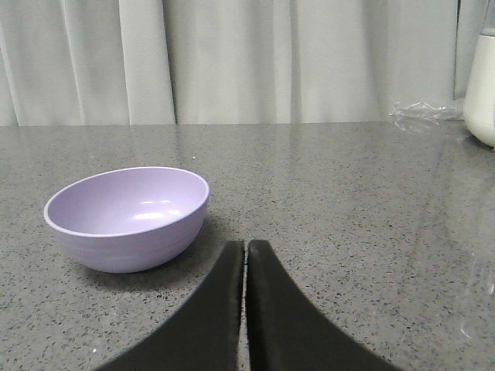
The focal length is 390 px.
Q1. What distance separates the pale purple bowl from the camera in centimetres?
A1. Roughly 37.1 cm

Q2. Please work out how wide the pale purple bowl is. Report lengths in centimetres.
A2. Roughly 11.2 cm

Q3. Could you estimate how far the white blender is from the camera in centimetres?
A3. Roughly 56.9 cm

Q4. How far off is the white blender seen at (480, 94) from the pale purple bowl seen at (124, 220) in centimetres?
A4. Roughly 52.4 cm

